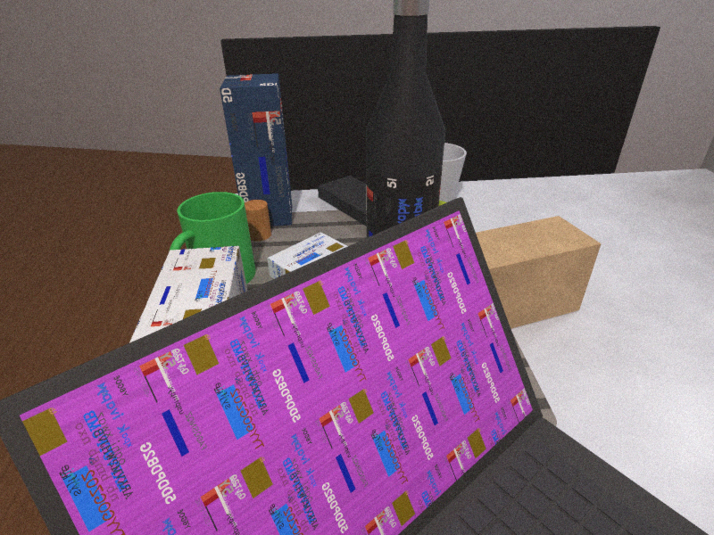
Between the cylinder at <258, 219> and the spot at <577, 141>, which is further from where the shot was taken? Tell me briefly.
The spot at <577, 141>, I'd say.

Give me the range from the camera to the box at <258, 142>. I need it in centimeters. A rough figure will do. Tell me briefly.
Somewhere near 60 centimeters.

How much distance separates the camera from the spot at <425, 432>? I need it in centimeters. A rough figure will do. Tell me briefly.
About 32 centimeters from the camera.

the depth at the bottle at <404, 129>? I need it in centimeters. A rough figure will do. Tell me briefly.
Close to 41 centimeters.

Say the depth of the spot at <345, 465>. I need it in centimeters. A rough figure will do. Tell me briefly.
Looks like 28 centimeters.

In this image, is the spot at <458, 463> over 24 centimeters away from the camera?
Yes.

